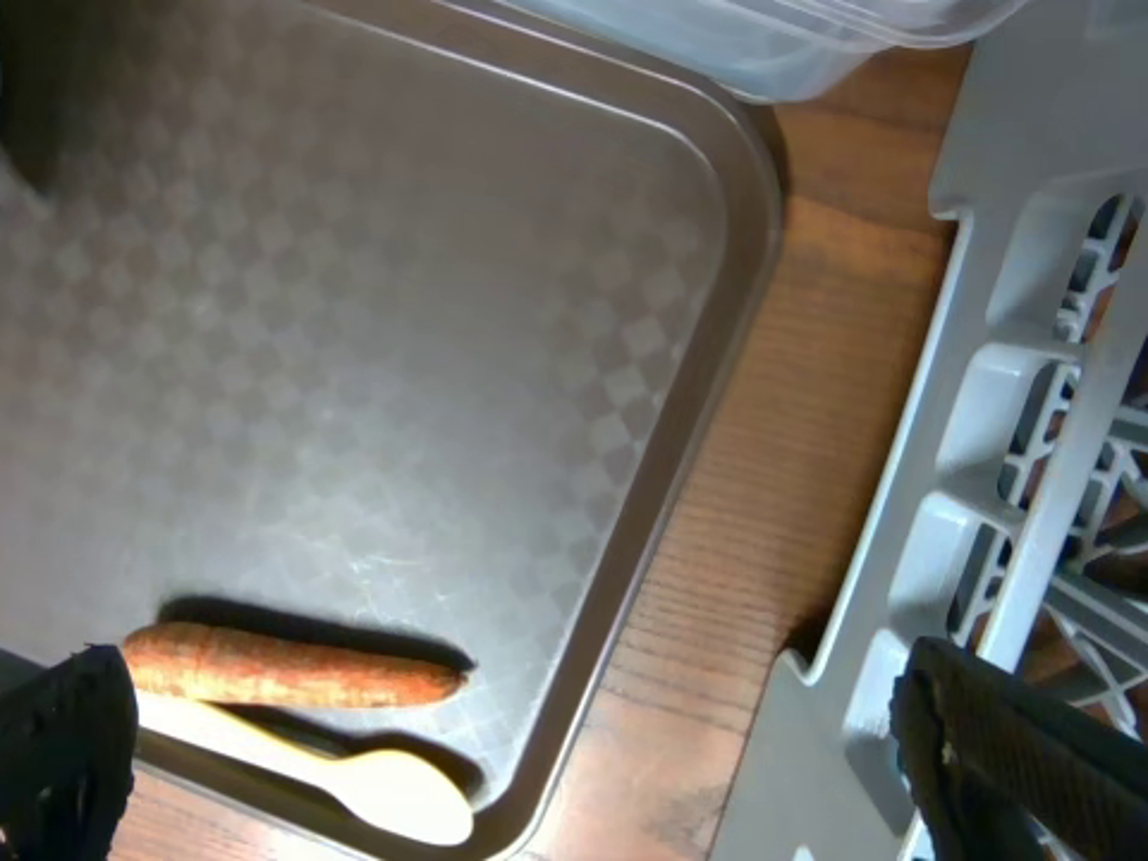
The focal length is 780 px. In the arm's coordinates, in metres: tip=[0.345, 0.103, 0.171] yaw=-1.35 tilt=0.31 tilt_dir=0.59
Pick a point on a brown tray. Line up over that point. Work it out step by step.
Brown tray: at (307, 371)
Where the gripper would land: (562, 456)
Offset right in the image ~ -0.092 m
Offset up in the image ~ 0.029 m
Image right, in the arm's axes = (cos(yaw), sin(yaw)) = (cos(-1.35), sin(-1.35)) = (0.219, -0.976)
Image up, in the arm's axes = (-sin(yaw), cos(yaw)) = (0.976, 0.219)
Move = offset right * image right + offset up * image up = -0.092 * (0.219, -0.976) + 0.029 * (0.976, 0.219) = (0.008, 0.096) m
New position = tip + move = (0.345, 0.103) + (0.008, 0.096) = (0.353, 0.199) m
Length of the move = sqrt(0.008**2 + 0.096**2) = 0.096 m
Lined up to begin with (within 0.02 m)? 0.096 >= 0.02, so no
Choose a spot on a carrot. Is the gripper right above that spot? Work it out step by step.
Carrot: at (216, 666)
Where the gripper would land: (562, 456)
Offset right in the image ~ -0.122 m
Offset up in the image ~ -0.076 m
Image right, in the arm's axes = (cos(yaw), sin(yaw)) = (cos(-1.35), sin(-1.35)) = (0.219, -0.976)
Image up, in the arm's axes = (-sin(yaw), cos(yaw)) = (0.976, 0.219)
Move = offset right * image right + offset up * image up = -0.122 * (0.219, -0.976) + (-0.076) * (0.976, 0.219) = (-0.101, 0.102) m
New position = tip + move = (0.345, 0.103) + (-0.101, 0.102) = (0.244, 0.205) m
Length of the move = sqrt((-0.101)**2 + 0.102**2) = 0.144 m
Lined up (within 0.02 m)? 0.144 >= 0.02, so no
